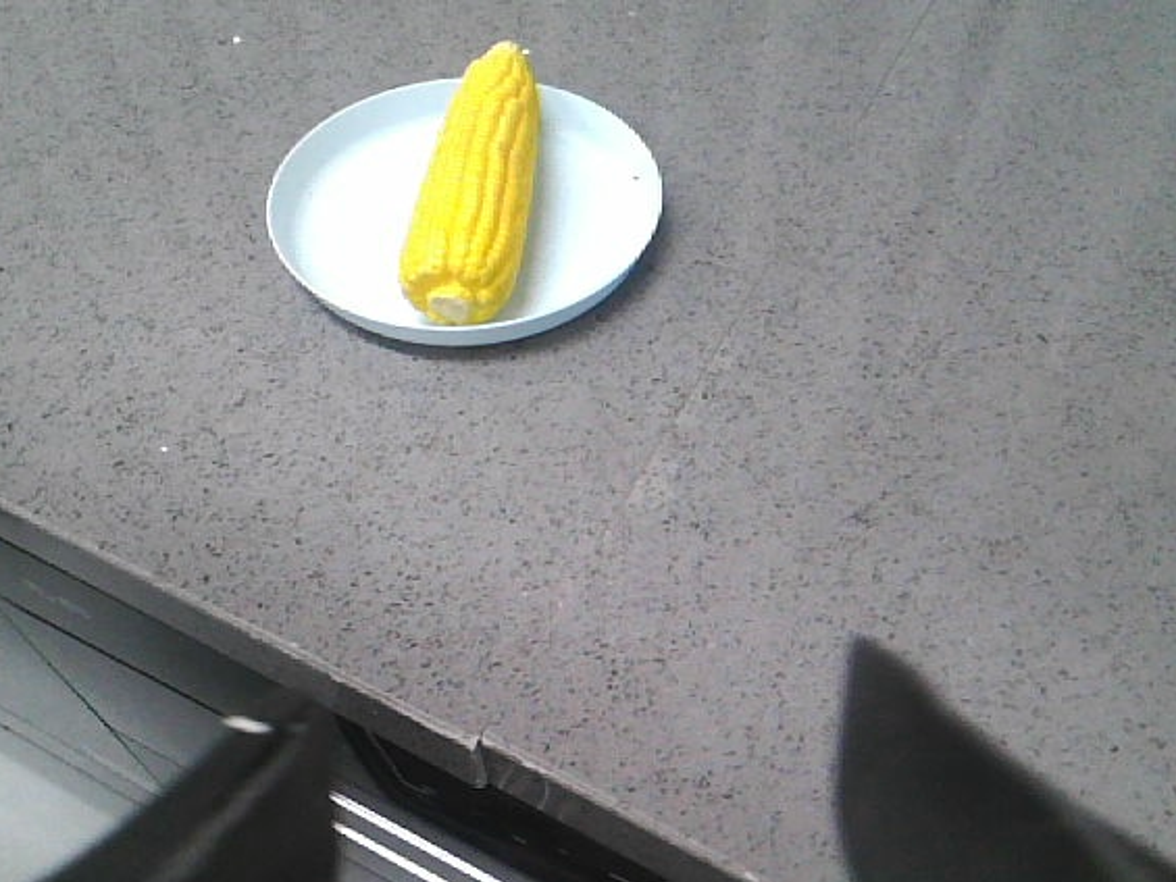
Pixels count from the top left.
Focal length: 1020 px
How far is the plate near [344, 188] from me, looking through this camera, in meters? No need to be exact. Somewhere near 0.51 m.
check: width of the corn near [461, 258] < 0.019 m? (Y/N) N
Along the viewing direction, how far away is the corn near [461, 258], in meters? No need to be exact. 0.42 m, roughly.
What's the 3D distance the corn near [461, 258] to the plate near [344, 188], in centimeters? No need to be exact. 12 cm
